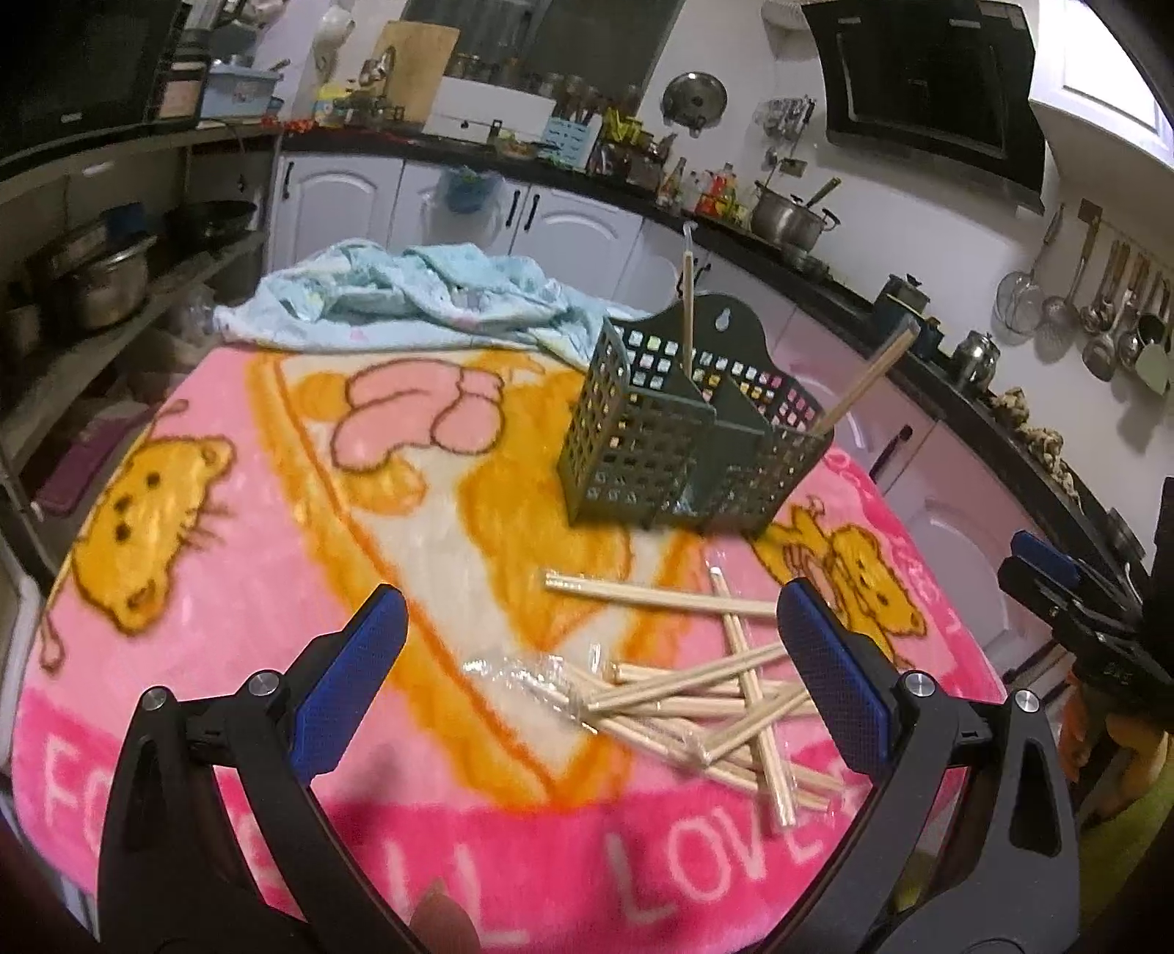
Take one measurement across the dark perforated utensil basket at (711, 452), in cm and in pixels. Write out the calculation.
Real size ≈ 17.0 cm
Edge pixels: (690, 528), (704, 295)
Size in the image = √((704 − 690)² + (528 − 295)²) = 233 px
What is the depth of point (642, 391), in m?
0.247
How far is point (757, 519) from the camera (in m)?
0.346
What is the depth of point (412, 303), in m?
0.440
